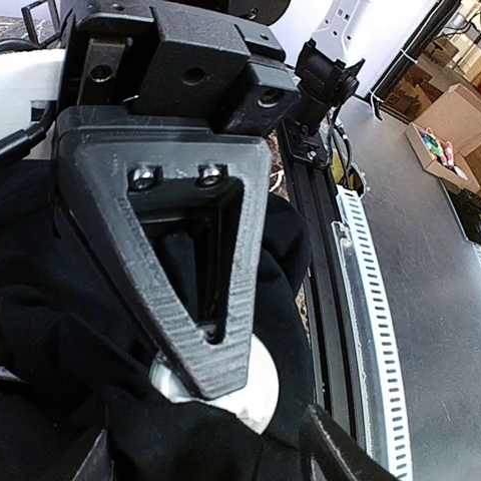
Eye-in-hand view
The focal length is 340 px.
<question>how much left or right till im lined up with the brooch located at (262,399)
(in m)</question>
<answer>Estimate: 0.015 m to the right.</answer>
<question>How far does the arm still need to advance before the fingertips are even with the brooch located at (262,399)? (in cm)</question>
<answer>Roughly 0.6 cm.</answer>
